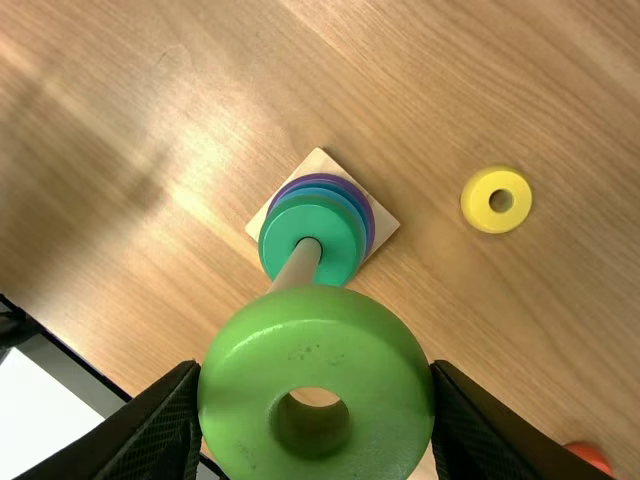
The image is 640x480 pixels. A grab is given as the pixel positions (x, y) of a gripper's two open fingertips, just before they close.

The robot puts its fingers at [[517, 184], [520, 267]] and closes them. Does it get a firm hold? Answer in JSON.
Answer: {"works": false, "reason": "finger_hits_object"}

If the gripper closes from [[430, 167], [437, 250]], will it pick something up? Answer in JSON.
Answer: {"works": false, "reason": "misses"}

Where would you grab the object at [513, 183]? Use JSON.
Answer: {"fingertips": [[476, 243], [507, 153]]}

